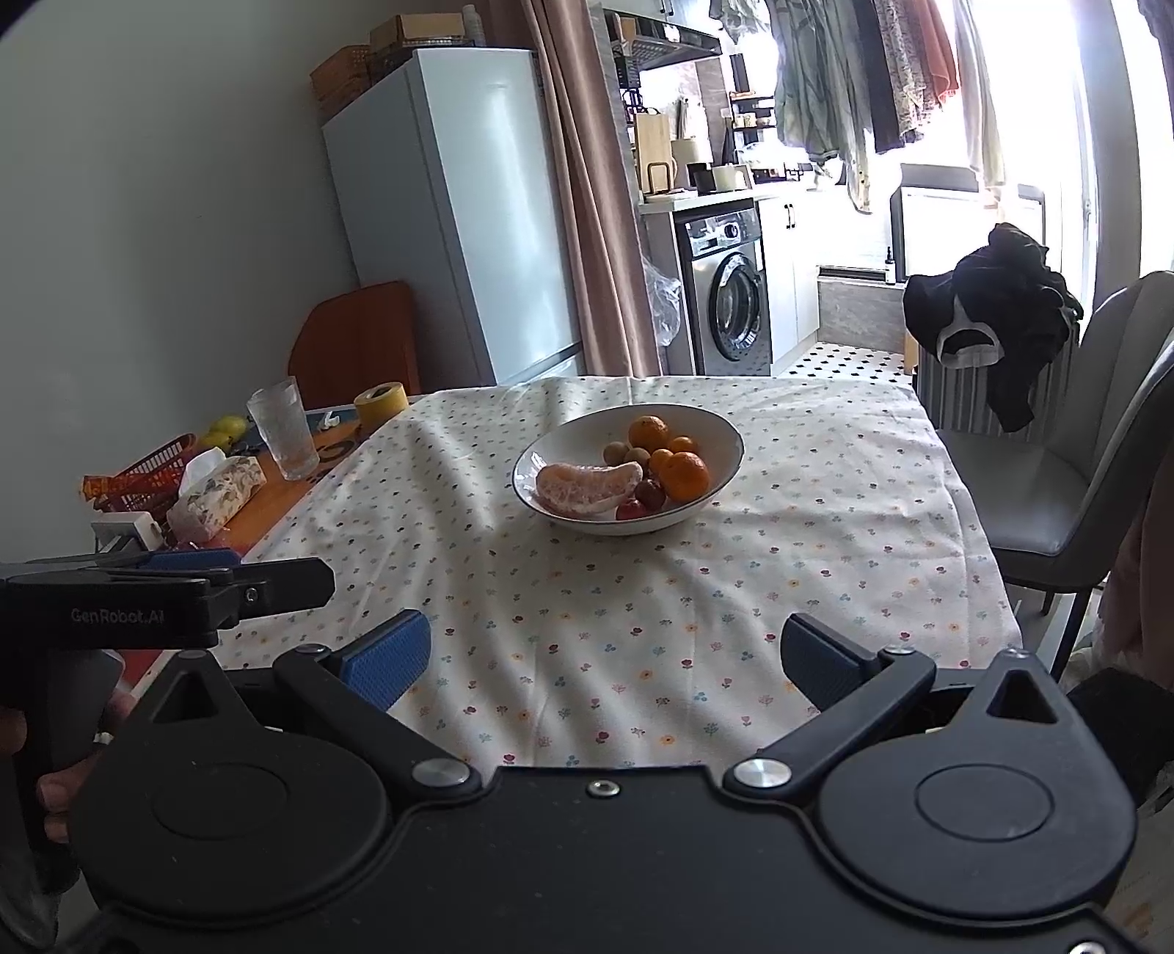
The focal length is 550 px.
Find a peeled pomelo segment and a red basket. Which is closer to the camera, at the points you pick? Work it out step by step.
Peeled pomelo segment: pixel (587, 489), depth ~ 45.9 cm
Red basket: pixel (146, 474), depth ~ 62.1 cm
Depths: 45.9 < 62.1
Answer: peeled pomelo segment
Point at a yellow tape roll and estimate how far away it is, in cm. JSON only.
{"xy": [381, 404], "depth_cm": 74.3}
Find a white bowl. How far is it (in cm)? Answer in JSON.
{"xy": [723, 434], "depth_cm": 49.2}
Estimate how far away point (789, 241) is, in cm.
230.1
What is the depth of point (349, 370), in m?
1.310
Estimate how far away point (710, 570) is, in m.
0.389
